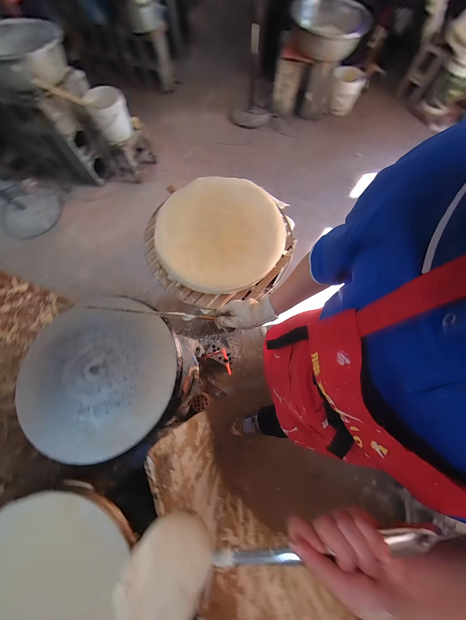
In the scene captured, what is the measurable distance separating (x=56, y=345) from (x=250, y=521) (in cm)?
120.7

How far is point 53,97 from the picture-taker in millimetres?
1336

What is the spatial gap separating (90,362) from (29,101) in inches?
74.22

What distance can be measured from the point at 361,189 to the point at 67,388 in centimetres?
248.2

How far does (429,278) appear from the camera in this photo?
0.593 feet

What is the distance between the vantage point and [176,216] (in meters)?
0.654

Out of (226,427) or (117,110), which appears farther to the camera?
(117,110)

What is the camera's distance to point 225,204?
0.693 metres

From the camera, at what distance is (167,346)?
547 millimetres

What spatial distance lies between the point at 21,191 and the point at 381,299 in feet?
8.731

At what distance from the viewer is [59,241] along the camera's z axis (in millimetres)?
1788

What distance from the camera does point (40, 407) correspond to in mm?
501

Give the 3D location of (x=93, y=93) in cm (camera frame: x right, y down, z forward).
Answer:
(-99.1, -154.5, 153.5)

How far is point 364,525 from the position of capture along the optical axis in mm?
215

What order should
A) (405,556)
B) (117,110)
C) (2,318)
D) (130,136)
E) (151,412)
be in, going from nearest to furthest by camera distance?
(405,556) → (151,412) → (2,318) → (117,110) → (130,136)

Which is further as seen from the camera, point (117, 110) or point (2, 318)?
point (117, 110)

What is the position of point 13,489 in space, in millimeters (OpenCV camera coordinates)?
(-696, 569, 682)

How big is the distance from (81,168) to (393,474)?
8.229 ft

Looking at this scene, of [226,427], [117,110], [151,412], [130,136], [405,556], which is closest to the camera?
[405,556]

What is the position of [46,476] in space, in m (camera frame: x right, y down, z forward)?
(-0.651, 0.581, 0.751)

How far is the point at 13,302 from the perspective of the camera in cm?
69.9

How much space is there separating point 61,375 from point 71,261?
179.1 centimetres

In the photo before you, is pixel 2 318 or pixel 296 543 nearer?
pixel 296 543
